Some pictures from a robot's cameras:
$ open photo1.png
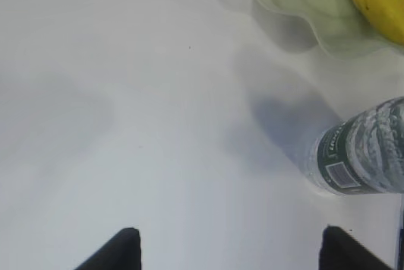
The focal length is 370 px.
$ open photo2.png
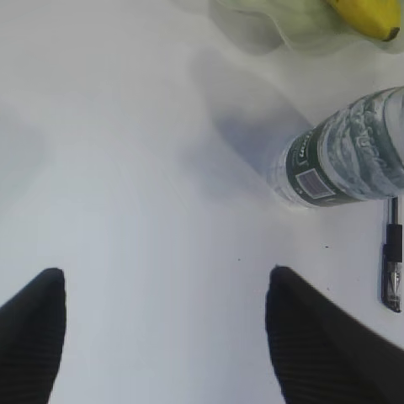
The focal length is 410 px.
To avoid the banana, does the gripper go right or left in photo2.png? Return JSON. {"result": "left"}
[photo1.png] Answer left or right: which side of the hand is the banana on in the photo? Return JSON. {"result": "right"}
